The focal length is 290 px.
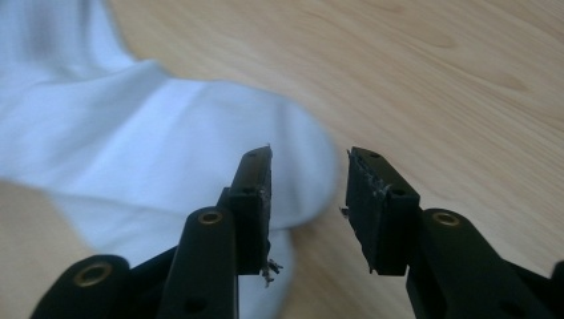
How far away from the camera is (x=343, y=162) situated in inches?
6.26

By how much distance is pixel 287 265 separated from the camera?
14.1 cm

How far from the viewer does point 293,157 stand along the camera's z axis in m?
0.159

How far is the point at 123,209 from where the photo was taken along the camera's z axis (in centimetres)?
14.4

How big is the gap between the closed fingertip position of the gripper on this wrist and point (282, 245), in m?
0.049

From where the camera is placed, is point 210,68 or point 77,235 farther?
point 210,68

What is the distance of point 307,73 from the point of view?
177 mm

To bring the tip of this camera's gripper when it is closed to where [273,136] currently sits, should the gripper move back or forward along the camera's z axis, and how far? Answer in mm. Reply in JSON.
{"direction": "forward", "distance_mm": 49}

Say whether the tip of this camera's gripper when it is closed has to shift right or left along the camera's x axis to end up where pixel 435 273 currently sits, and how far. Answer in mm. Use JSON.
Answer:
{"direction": "right", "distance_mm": 21}

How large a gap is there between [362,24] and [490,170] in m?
0.119

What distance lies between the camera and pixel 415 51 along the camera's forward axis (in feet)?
0.610

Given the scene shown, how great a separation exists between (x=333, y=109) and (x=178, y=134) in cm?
8.8

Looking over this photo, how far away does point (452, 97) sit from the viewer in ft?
0.576

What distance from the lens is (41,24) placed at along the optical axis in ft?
0.585

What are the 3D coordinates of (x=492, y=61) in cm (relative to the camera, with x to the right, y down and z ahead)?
(13.7, -6.3, 18.6)

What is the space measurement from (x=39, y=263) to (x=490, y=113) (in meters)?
0.255

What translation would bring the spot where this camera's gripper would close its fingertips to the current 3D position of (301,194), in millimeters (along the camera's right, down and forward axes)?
(2, 12, 40)

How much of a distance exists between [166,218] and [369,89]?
13.5cm

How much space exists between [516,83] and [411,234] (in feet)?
0.564

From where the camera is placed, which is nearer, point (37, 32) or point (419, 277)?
point (419, 277)

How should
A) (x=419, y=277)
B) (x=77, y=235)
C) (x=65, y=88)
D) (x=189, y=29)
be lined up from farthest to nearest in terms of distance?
(x=189, y=29) → (x=65, y=88) → (x=77, y=235) → (x=419, y=277)

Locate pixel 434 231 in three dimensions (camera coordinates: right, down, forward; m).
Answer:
(0.035, 0.016, 0.065)

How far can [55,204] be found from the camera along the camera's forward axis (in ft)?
0.477

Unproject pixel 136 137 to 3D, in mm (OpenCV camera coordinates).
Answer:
(-78, -12, 156)

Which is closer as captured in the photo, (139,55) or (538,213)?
(538,213)

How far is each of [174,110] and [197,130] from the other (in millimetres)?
18

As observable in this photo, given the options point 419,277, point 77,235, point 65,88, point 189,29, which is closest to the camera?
point 419,277
